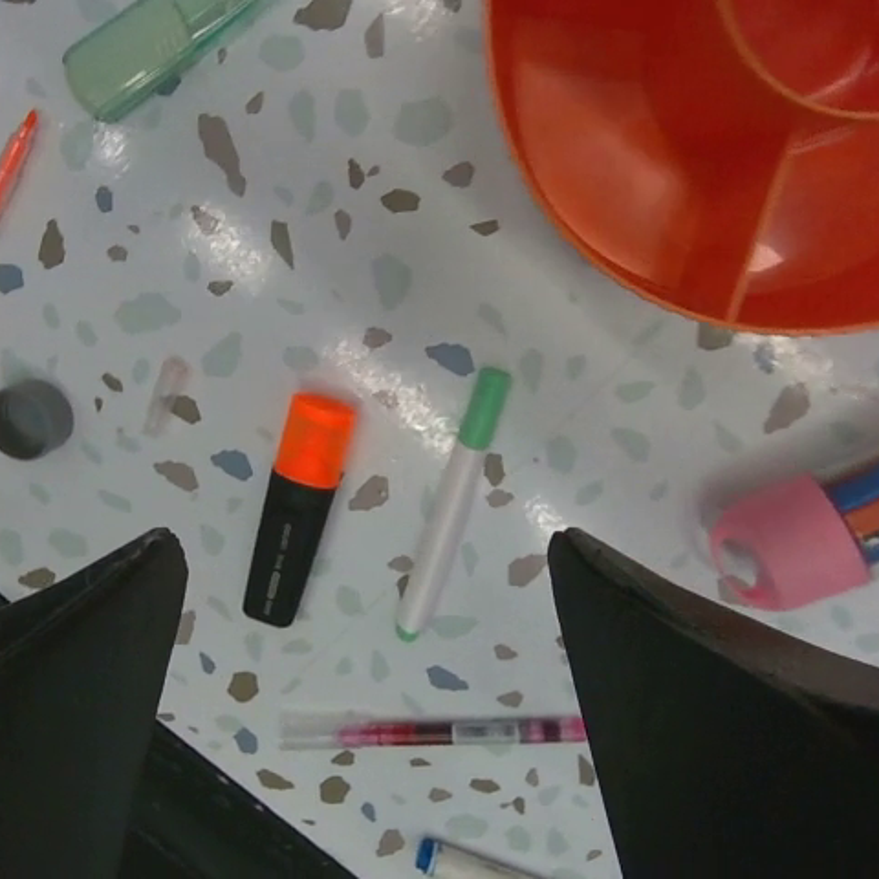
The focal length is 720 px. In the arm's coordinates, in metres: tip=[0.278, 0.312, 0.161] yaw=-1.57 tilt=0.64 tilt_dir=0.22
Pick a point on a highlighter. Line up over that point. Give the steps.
Highlighter: at (317, 429)
Spot straight below the gripper: (426, 405)
Error right in the picture ≈ -0.041 m
Error up in the picture ≈ -0.008 m
Picture right, in the arm's axes = (cos(yaw), sin(yaw)) = (cos(-1.57), sin(-1.57)) = (0.001, -1.000)
Picture up, in the arm's axes = (-sin(yaw), cos(yaw)) = (1.000, 0.001)
Move = error right · picture right + error up · picture up = -0.041 · (0.001, -1.000) + (-0.008) · (1.000, 0.001) = (-0.008, 0.041) m
New position = tip + move = (0.278, 0.312) + (-0.008, 0.041) = (0.270, 0.353) m
Distance to move = √((-0.008)² + 0.041²) = 0.042 m
Lined up to begin with (within 0.02 m)? 0.042 ≥ 0.02, so no
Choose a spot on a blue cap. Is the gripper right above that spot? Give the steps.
Blue cap: at (427, 846)
Spot straight below the gripper: (426, 405)
Error right in the picture ≈ 0.004 m
Error up in the picture ≈ -0.223 m
Picture right, in the arm's axes = (cos(yaw), sin(yaw)) = (cos(-1.57), sin(-1.57)) = (0.001, -1.000)
Picture up, in the arm's axes = (-sin(yaw), cos(yaw)) = (1.000, 0.001)
Move = error right · picture right + error up · picture up = 0.004 · (0.001, -1.000) + (-0.223) · (1.000, 0.001) = (-0.223, -0.004) m
New position = tip + move = (0.278, 0.312) + (-0.223, -0.004) = (0.055, 0.308) m
Distance to move = √((-0.223)² + (-0.004)²) = 0.223 m
Lined up (within 0.02 m)? 0.223 ≥ 0.02, so no
